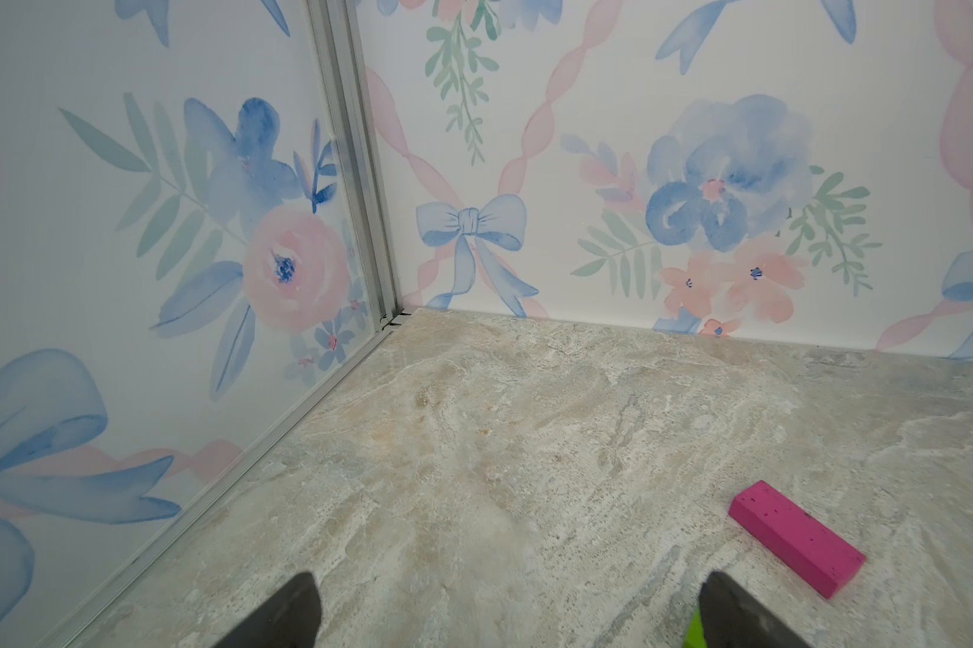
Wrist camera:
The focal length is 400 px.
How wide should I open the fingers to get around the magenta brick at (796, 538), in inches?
1.2
